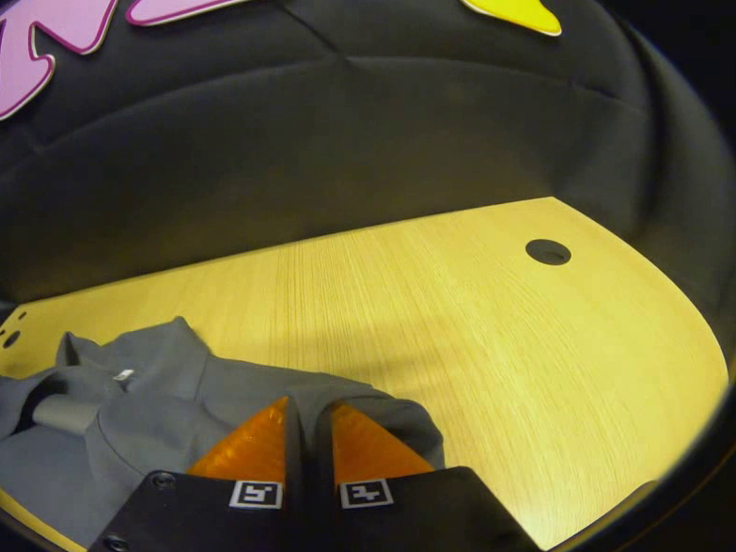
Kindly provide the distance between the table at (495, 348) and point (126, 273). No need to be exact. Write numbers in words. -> Forty-five centimetres.
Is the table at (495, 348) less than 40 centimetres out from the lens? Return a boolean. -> True
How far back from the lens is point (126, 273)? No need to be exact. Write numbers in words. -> Thirty-two centimetres.
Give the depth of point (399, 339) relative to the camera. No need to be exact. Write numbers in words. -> Twenty-two centimetres.
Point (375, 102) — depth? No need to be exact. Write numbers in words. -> Twenty-four centimetres.
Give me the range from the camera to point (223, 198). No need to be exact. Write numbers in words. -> Twenty-eight centimetres.
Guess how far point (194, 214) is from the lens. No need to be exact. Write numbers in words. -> Twenty-eight centimetres.
